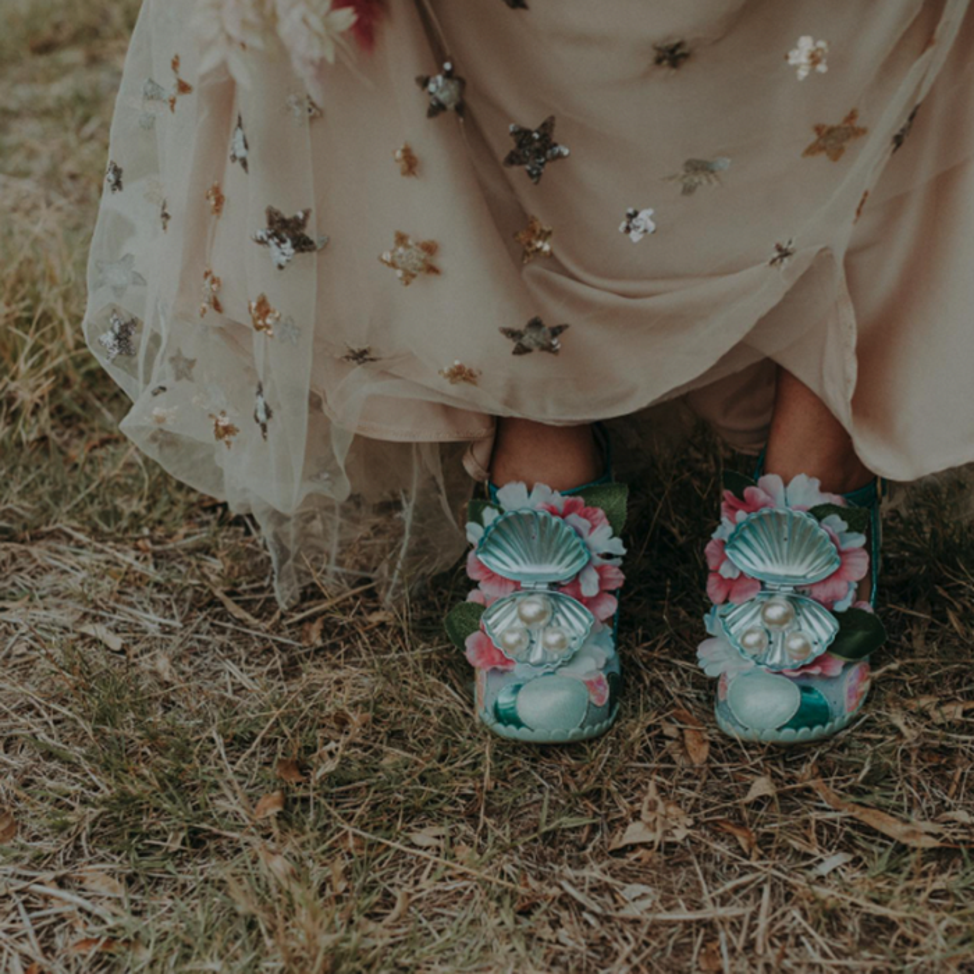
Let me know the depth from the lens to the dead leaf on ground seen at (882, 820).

approximately 88.7 centimetres

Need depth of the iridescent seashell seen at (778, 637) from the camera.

approximately 94.6 centimetres

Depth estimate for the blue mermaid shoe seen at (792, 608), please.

approximately 94.6 centimetres

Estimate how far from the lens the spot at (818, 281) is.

approximately 89.3 centimetres

